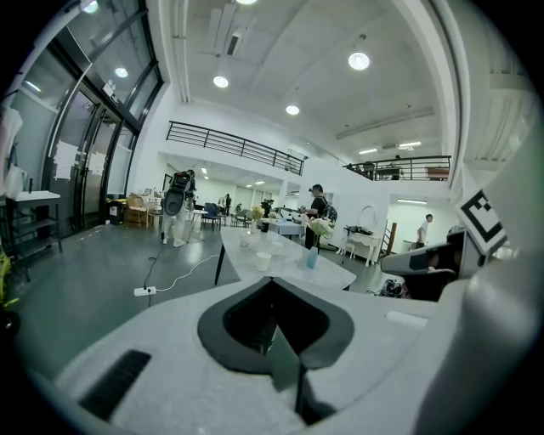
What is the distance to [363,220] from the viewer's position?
10.933 feet

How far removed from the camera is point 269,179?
6042 millimetres

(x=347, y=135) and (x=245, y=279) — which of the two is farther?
(x=347, y=135)

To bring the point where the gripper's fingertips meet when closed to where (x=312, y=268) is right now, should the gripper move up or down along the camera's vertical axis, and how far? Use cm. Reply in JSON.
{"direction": "down", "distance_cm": 26.5}

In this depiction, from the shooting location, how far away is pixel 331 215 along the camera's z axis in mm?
2216

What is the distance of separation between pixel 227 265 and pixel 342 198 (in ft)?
12.963

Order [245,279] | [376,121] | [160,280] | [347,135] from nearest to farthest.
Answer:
[245,279]
[160,280]
[376,121]
[347,135]

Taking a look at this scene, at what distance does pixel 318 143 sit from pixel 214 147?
5.396 meters

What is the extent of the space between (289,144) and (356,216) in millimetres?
4663

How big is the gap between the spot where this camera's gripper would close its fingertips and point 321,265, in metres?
0.768

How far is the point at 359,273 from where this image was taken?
225.1 centimetres

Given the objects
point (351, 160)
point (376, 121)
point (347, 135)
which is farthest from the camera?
point (351, 160)

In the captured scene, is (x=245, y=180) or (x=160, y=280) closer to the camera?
(x=160, y=280)

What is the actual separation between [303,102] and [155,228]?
7608 mm

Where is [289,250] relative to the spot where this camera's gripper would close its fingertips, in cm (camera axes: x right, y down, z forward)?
(12.4, 23.1, 86.1)

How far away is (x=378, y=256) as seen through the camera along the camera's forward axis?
2.851 meters

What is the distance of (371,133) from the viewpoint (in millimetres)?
5499

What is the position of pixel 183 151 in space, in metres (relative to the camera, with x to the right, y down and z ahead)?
(-3.276, -2.287, 3.903)

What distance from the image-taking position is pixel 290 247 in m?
1.042

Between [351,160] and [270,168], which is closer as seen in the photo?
[270,168]

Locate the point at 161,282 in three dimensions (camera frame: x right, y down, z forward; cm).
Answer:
(-125.6, 78.0, 107.8)

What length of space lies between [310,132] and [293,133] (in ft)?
3.871

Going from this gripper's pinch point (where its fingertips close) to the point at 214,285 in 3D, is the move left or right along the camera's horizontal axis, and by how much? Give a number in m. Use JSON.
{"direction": "left", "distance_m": 0.703}

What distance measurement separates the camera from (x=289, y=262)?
74.1 cm

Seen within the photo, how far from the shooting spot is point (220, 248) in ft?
8.387

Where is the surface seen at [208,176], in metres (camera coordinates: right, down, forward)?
(-3.190, -1.880, 5.931)

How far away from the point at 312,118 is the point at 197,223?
24.987 feet
